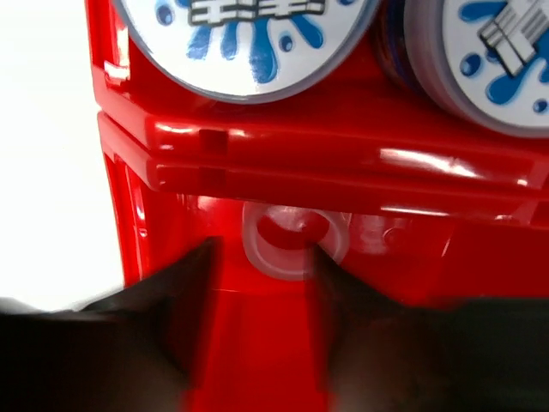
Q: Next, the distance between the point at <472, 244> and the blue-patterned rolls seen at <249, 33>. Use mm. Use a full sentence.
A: The segment joining the point at <472, 244> and the blue-patterned rolls seen at <249, 33> has a length of 142 mm.
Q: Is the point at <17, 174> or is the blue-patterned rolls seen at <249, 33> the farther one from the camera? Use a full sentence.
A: For the point at <17, 174> versus the blue-patterned rolls seen at <249, 33>, the deeper object is the point at <17, 174>.
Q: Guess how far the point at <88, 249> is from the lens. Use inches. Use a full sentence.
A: In this image, the depth of the point at <88, 249> is roughly 7.7 in.
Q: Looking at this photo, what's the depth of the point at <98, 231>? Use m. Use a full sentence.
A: The point at <98, 231> sits 0.190 m from the camera.
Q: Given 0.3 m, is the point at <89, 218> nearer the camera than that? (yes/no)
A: Yes
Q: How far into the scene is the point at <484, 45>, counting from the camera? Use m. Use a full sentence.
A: The z-distance from the camera to the point at <484, 45> is 0.077 m.
